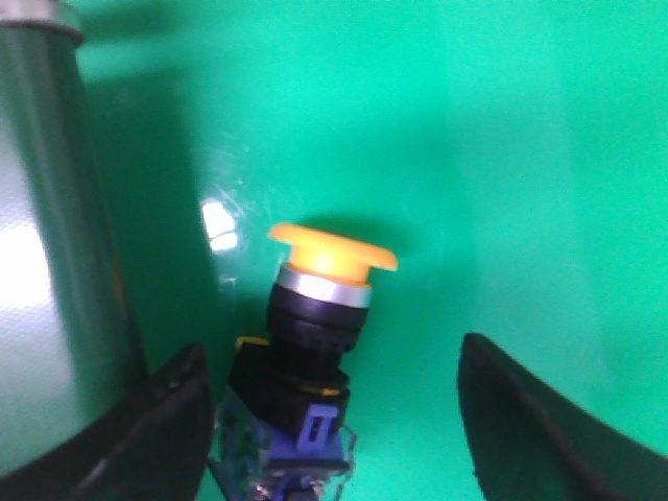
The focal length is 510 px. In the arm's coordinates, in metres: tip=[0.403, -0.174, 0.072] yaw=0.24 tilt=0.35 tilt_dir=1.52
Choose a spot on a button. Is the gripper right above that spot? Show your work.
Button: at (313, 313)
Going straight down, the gripper lands at: (334, 354)
Offset right in the picture ≈ -0.005 m
Offset up in the picture ≈ 0.012 m
Picture right, in the arm's axes = (cos(yaw), sin(yaw)) = (cos(0.24), sin(0.24)) = (0.971, 0.238)
Picture up, in the arm's axes = (-sin(yaw), cos(yaw)) = (-0.238, 0.971)
Move = offset right × picture right + offset up × picture up = -0.005 × (0.971, 0.238) + 0.012 × (-0.238, 0.971) = (-0.008, 0.010) m
Target = tip + move = (0.403, -0.174) + (-0.008, 0.010) = (0.395, -0.164) m
Distance to move = √((-0.008)² + 0.010²) = 0.013 m
Lined up (within 0.02 m)? 0.013 < 0.02, so yes
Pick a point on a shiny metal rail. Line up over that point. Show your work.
Shiny metal rail: at (41, 261)
Going straight down, the gripper lands at: (334, 354)
Offset right in the picture ≈ -0.059 m
Offset up in the picture ≈ 0.030 m
Picture right, in the arm's axes = (cos(yaw), sin(yaw)) = (cos(0.24), sin(0.24)) = (0.971, 0.238)
Picture up, in the arm's axes = (-sin(yaw), cos(yaw)) = (-0.238, 0.971)
Move = offset right × picture right + offset up × picture up = -0.059 × (0.971, 0.238) + 0.030 × (-0.238, 0.971) = (-0.064, 0.015) m
Target = tip + move = (0.403, -0.174) + (-0.064, 0.015) = (0.339, -0.159) m
Distance to move = √((-0.064)² + 0.015²) = 0.066 m
Lined up already (within 0.02 m)? 0.066 ≥ 0.02, so no
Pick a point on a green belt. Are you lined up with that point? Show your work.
Green belt: at (523, 157)
Going straight down, the gripper lands at: (334, 354)
Offset right in the picture ≈ 0.070 m
Offset up in the picture ≈ 0.058 m
Picture right, in the arm's axes = (cos(yaw), sin(yaw)) = (cos(0.24), sin(0.24)) = (0.971, 0.238)
Picture up, in the arm's axes = (-sin(yaw), cos(yaw)) = (-0.238, 0.971)
Move = offset right × picture right + offset up × picture up = 0.070 × (0.971, 0.238) + 0.058 × (-0.238, 0.971) = (0.054, 0.073) m
Target = tip + move = (0.403, -0.174) + (0.054, 0.073) = (0.457, -0.101) m
Distance to move = √(0.054² + 0.073²) = 0.091 m
Lined up (within 0.02 m)? 0.091 ≥ 0.02, so no
